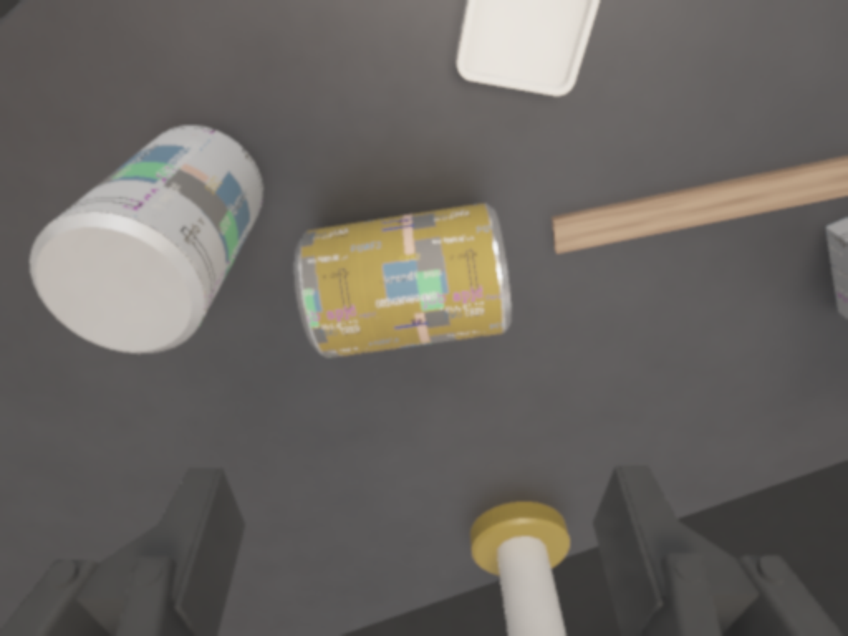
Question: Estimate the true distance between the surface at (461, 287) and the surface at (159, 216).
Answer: 14cm.

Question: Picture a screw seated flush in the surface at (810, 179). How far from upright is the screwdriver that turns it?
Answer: 0 deg.

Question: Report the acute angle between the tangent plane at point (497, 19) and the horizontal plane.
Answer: 0 deg.

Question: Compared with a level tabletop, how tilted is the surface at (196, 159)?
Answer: 90 deg.

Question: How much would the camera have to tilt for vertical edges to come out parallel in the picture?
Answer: 55 deg.

